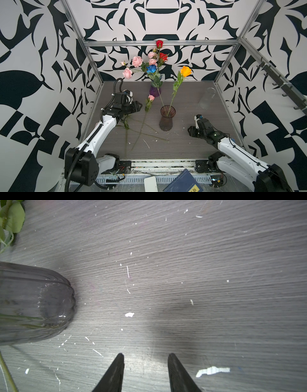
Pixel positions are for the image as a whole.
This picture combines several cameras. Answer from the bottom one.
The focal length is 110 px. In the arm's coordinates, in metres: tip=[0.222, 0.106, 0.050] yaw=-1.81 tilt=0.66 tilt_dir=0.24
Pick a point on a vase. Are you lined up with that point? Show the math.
Vase: at (33, 302)
Where the gripper would land if lowered vertically: (157, 344)
Gap right in the picture ~ -0.141 m
Gap up in the picture ~ 0.048 m
Picture right, in the arm's axes = (cos(yaw), sin(yaw)) = (cos(-1.81), sin(-1.81)) = (-0.237, -0.972)
Picture up, in the arm's axes = (-sin(yaw), cos(yaw)) = (0.972, -0.237)
Move = gap right * picture right + gap up * picture up = -0.141 * (-0.237, -0.972) + 0.048 * (0.972, -0.237) = (0.080, 0.126) m
New position = tip + move = (0.222, 0.106) + (0.080, 0.126) = (0.302, 0.232) m
Length of the move = sqrt(0.080**2 + 0.126**2) = 0.149 m
Lined up (within 0.02 m)? 0.149 >= 0.02, so no
